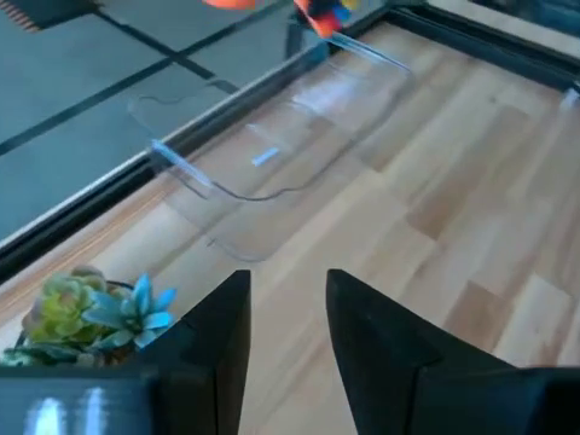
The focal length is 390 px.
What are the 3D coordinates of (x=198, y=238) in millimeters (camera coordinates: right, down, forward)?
(-92, 21, 385)

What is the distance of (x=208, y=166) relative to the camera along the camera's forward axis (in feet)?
1.46

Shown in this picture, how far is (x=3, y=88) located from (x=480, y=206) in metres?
2.29

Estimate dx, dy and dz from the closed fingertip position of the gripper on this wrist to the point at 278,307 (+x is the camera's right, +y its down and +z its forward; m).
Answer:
(-0.012, 0.060, 0.239)

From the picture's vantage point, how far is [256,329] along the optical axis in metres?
0.33

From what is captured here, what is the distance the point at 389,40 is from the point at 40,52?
2218mm

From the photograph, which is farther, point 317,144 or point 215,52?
point 215,52

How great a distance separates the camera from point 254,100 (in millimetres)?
517

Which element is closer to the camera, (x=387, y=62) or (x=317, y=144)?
(x=317, y=144)

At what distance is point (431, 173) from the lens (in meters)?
0.47

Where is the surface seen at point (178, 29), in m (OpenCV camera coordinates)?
(-0.689, -1.155, 2.354)

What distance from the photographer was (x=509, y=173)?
0.49 metres

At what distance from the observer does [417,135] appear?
0.52 meters

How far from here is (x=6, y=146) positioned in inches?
63.93

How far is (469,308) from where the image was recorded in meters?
0.37

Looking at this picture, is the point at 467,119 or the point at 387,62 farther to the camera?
the point at 387,62

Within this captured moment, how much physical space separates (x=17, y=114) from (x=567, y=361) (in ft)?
7.14

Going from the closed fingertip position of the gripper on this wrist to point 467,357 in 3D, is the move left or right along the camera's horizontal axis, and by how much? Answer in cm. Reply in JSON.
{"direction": "right", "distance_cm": 2.7}

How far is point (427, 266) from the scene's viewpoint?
39.3 cm

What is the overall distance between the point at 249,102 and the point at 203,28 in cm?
219.0

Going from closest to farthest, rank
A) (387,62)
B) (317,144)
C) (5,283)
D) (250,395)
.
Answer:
(250,395)
(5,283)
(317,144)
(387,62)

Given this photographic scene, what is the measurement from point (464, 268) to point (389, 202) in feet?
0.33

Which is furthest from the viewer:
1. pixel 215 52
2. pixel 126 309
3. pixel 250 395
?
pixel 215 52

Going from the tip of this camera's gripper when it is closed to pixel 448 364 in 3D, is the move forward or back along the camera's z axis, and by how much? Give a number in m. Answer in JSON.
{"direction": "back", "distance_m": 0.049}

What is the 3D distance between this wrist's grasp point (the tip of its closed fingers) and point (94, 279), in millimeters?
205

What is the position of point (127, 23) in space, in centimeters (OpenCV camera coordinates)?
(-101.5, -121.1, 236.0)

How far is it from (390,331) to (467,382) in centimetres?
2.2
